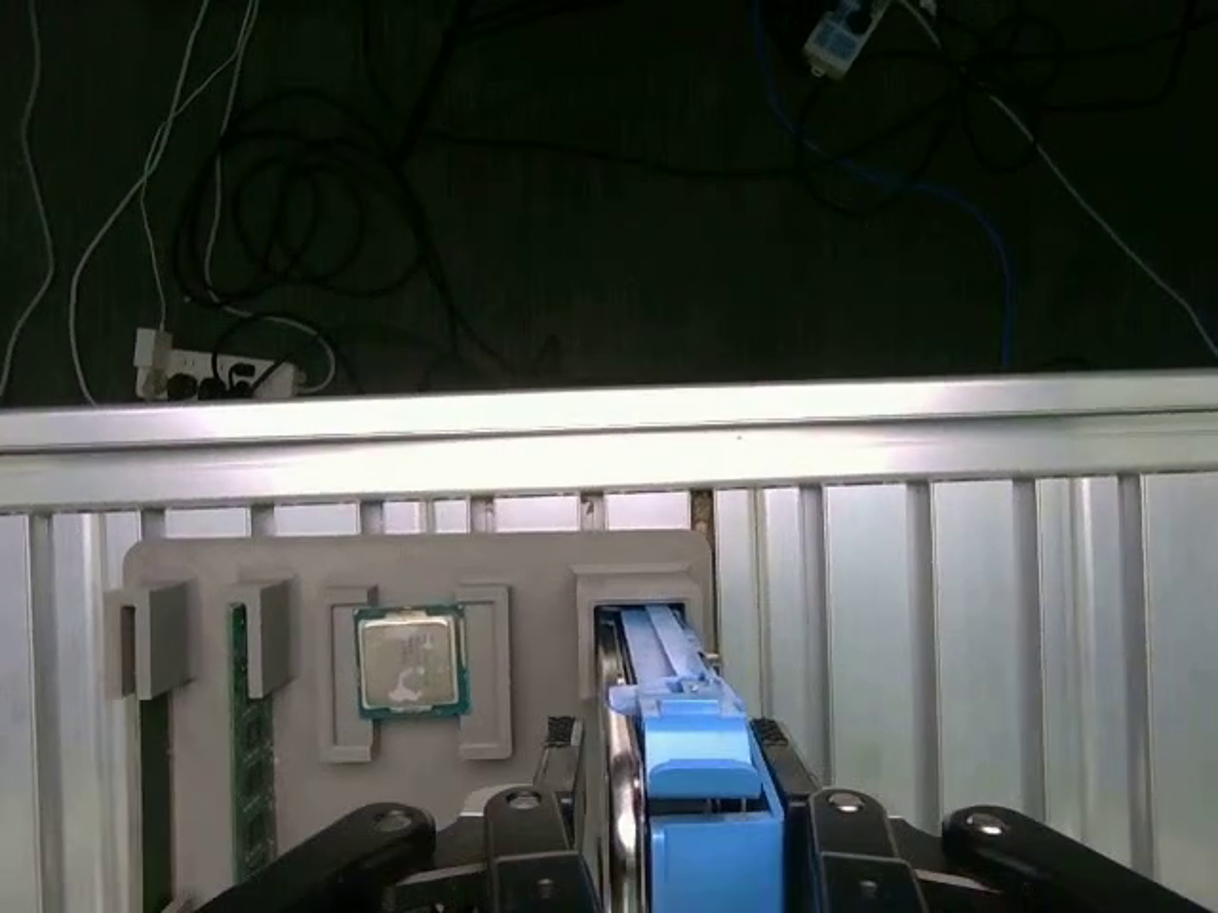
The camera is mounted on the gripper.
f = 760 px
the processor z distance from camera: 25.1 centimeters
the disk observed depth: 11.5 centimeters
grip width for the processor: 3.7 centimeters
